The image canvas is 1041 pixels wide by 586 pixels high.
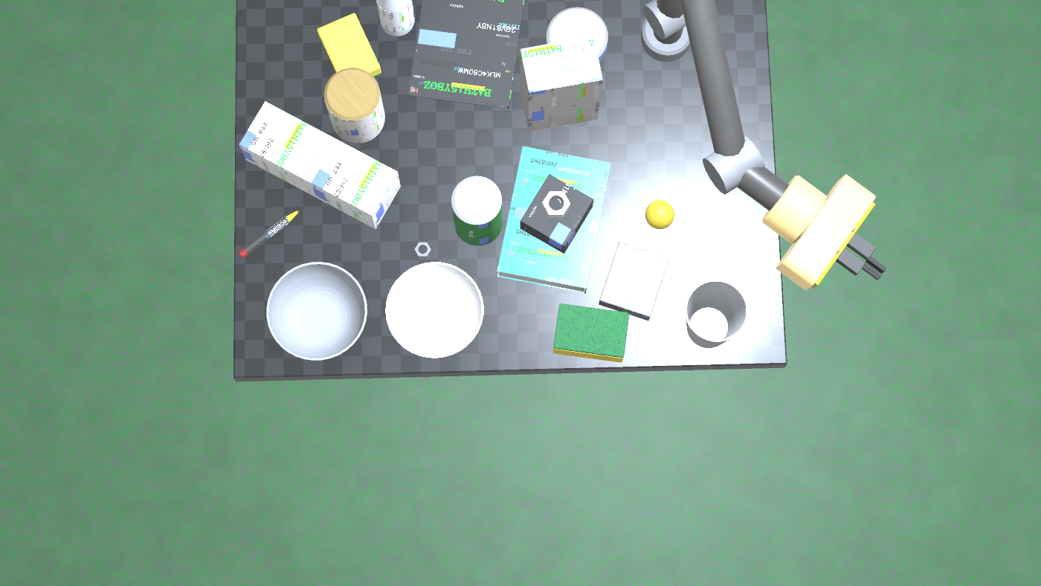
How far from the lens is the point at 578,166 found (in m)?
2.573

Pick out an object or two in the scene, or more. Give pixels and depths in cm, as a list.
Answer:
- can (355, 105): 251.0 cm
- nut (558, 196): 251.0 cm

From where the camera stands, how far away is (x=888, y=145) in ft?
10.969

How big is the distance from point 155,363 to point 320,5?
865 millimetres

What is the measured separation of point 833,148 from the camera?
10.964ft

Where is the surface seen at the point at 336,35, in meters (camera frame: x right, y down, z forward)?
(-0.254, -0.355, 2.616)

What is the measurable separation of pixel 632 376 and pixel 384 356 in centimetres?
79.9

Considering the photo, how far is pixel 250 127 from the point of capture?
2540mm

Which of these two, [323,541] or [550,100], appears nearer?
[550,100]

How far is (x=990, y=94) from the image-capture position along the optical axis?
336.5 cm

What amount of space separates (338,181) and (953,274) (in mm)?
1262

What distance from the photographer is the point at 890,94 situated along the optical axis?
336.4 cm

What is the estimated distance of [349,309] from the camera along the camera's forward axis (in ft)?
8.374

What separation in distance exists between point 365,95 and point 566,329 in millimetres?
409

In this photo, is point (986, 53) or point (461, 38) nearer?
point (461, 38)

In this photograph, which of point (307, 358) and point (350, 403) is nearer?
point (307, 358)

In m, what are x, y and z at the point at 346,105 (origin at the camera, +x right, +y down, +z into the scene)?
(-0.230, -0.247, 2.510)

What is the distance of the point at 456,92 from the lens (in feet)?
8.596
